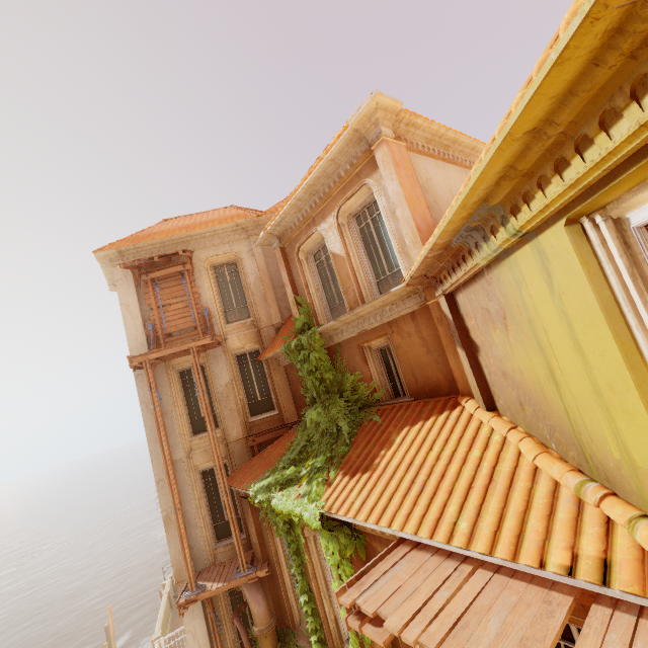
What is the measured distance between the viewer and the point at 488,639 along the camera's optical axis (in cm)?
303

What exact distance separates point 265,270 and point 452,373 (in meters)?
8.78

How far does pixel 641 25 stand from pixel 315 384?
9761 millimetres

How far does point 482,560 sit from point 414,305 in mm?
4754

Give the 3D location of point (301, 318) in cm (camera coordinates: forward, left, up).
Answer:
(1036, 73, 18)

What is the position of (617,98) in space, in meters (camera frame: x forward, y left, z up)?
(2.01, -1.82, 1.40)

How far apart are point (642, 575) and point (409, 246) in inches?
232

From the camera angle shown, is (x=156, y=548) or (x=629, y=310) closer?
(x=629, y=310)

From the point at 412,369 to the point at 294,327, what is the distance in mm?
4596

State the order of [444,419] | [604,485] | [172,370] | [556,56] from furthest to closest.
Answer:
[172,370] → [444,419] → [604,485] → [556,56]

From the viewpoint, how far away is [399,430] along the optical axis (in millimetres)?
7141

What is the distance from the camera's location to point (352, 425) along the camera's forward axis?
28.1 feet

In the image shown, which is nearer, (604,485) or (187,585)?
(604,485)

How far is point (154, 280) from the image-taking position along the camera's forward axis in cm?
1271

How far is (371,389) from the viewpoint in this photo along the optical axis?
908 cm

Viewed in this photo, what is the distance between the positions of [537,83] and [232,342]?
40.0ft

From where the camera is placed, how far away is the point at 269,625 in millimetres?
9359

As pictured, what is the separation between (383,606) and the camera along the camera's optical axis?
382 cm

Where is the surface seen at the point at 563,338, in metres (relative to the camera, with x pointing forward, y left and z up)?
(3.47, -2.56, -0.16)

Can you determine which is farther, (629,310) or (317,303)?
(317,303)

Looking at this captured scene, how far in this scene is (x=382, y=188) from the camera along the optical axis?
7.72 m

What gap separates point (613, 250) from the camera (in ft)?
9.00

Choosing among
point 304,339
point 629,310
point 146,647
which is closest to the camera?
point 629,310
